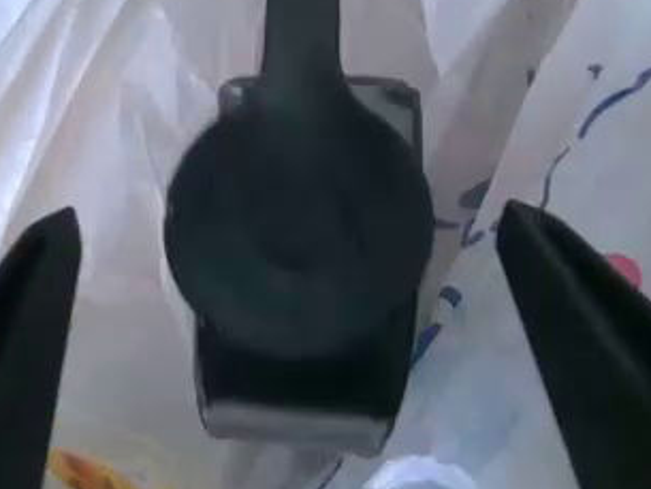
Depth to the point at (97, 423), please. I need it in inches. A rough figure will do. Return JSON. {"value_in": 8}
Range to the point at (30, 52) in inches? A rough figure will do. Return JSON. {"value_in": 8}
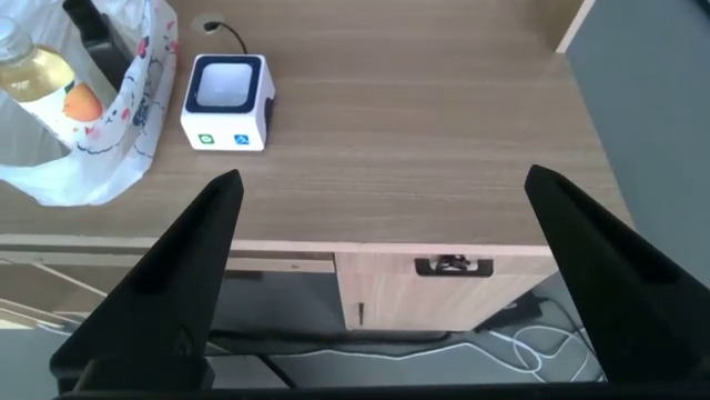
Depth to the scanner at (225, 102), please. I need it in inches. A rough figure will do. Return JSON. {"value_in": 17}
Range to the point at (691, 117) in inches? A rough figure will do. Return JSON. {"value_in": 57}
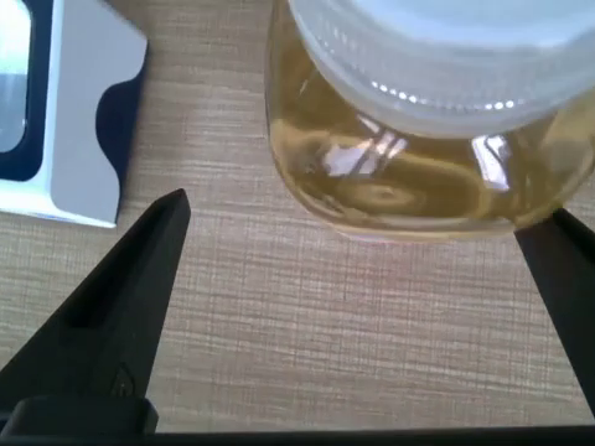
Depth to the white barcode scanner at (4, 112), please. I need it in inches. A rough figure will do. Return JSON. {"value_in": 7}
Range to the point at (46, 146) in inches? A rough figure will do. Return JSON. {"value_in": 7}
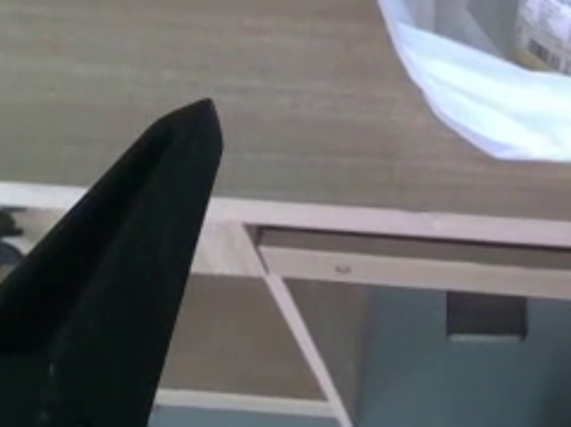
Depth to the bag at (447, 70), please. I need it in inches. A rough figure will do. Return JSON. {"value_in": 15}
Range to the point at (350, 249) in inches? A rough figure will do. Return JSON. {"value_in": 20}
